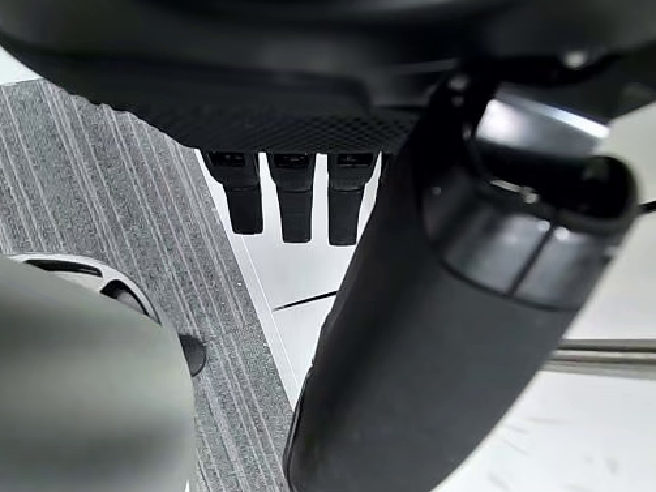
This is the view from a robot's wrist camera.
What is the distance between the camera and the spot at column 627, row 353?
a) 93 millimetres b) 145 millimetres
a) 93 millimetres

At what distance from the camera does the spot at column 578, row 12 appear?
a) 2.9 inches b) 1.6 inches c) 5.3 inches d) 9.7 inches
b) 1.6 inches

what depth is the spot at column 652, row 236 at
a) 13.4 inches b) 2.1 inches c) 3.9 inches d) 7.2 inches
c) 3.9 inches

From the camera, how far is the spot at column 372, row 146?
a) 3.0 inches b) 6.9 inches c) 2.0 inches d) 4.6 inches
a) 3.0 inches

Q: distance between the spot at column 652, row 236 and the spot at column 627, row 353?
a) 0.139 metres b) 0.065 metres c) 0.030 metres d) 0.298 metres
c) 0.030 metres

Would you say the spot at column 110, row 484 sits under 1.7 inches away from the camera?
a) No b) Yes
a) No

